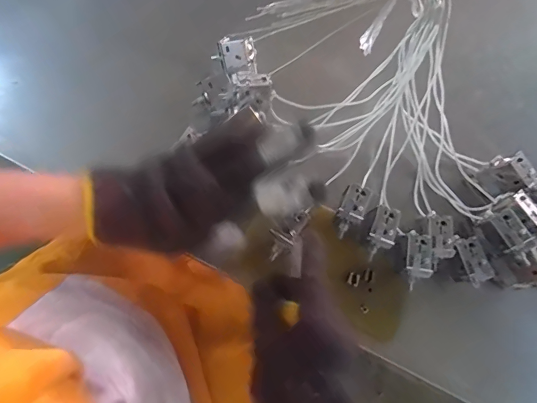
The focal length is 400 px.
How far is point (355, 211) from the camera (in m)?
0.379
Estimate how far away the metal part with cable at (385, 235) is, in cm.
38.4
